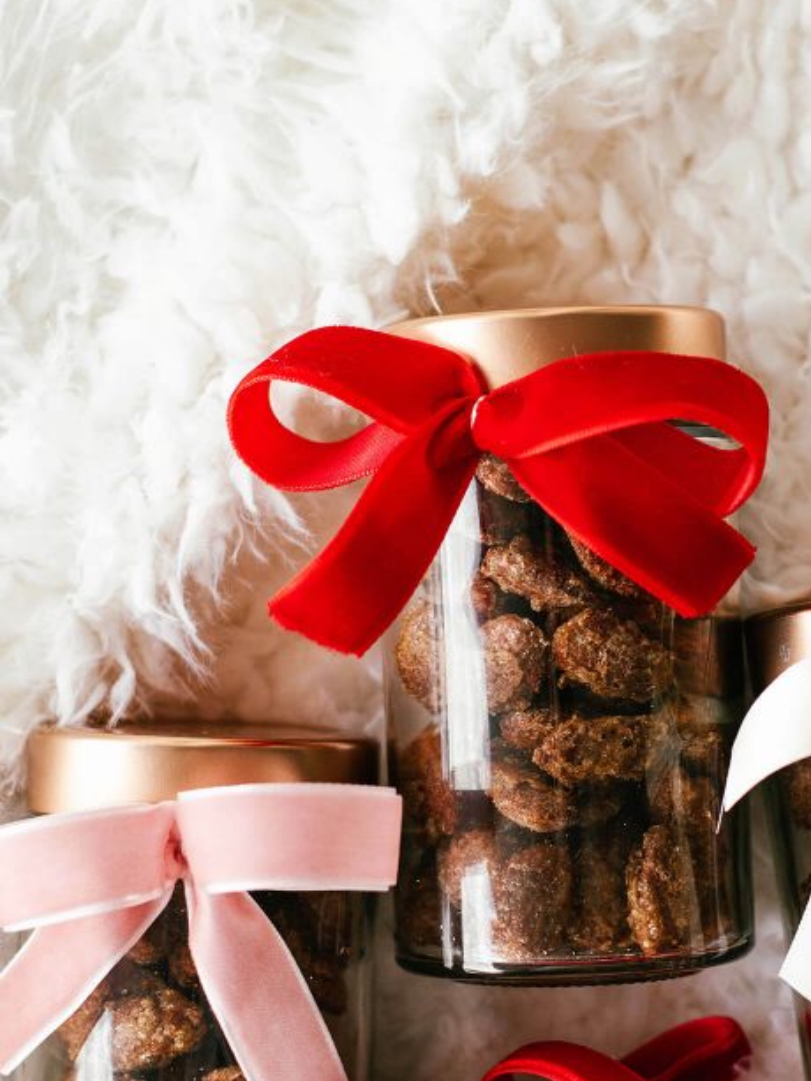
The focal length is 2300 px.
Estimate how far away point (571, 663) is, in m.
0.457
